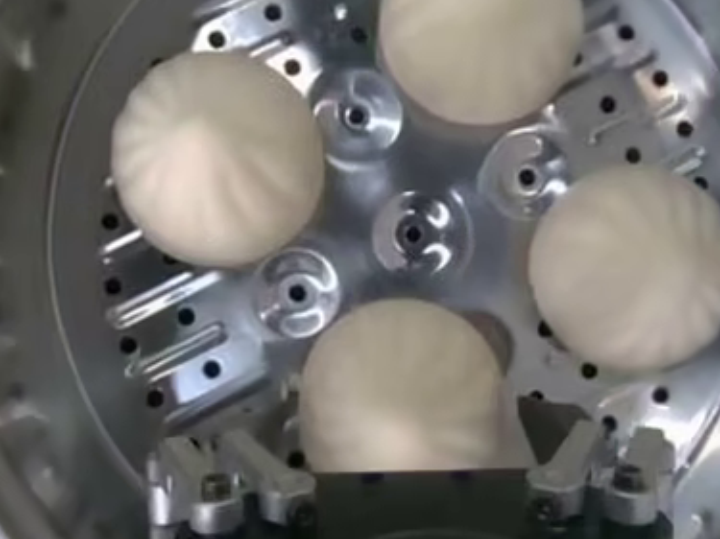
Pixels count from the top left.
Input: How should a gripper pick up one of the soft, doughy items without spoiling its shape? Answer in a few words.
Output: Grip gently around the sides, without squeezing
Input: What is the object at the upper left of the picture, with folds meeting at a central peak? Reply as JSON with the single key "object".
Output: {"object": "steamed bun"}
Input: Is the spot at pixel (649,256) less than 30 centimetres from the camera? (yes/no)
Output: Yes
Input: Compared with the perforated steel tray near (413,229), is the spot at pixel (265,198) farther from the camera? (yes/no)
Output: No
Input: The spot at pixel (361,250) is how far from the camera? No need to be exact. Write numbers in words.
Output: Twenty-five centimetres
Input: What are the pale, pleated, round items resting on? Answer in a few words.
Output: A perforated metal steamer tray
